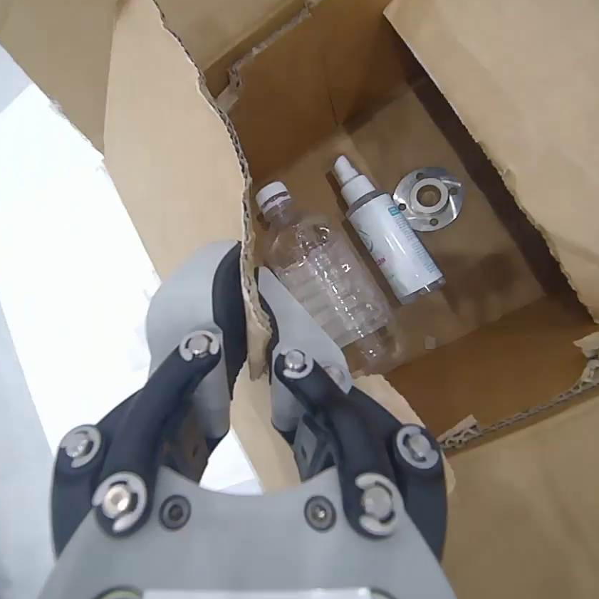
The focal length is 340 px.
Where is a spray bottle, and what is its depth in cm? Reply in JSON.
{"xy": [389, 238], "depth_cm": 27.6}
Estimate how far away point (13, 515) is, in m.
1.31
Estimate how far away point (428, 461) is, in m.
0.07
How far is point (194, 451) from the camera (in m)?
0.09
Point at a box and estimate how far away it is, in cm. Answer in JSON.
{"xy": [527, 71], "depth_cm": 16.5}
